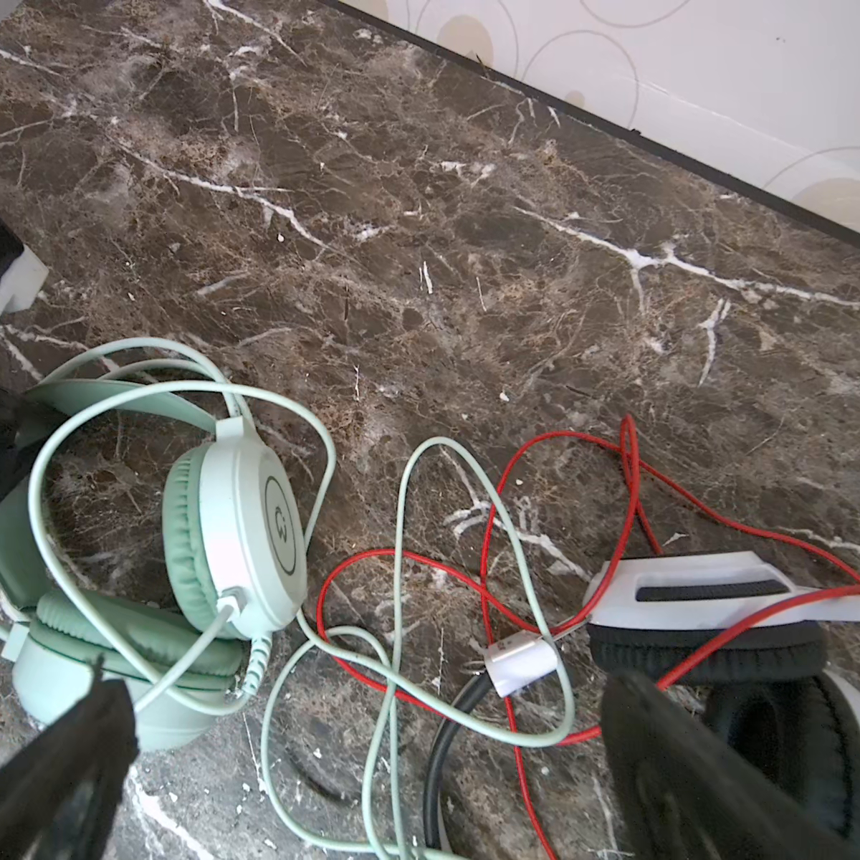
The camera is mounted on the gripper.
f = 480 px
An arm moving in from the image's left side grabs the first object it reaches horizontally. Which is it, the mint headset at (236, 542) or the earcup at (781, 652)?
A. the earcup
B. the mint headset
B
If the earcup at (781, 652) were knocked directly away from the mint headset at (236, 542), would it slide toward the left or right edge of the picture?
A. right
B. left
A
